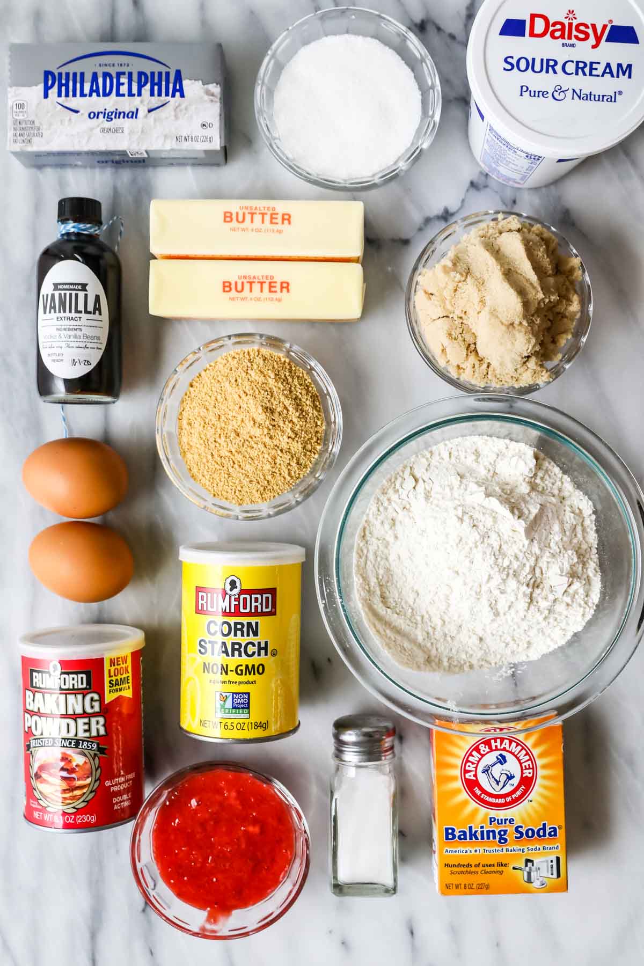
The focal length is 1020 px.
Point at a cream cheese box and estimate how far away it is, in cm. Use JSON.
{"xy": [118, 103], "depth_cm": 57.7}
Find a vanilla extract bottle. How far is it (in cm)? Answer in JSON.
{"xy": [79, 310], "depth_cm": 56.3}
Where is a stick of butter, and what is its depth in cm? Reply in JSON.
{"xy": [256, 290], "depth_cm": 57.4}
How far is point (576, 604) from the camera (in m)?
0.538
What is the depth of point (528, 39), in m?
0.542
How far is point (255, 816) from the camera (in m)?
0.563
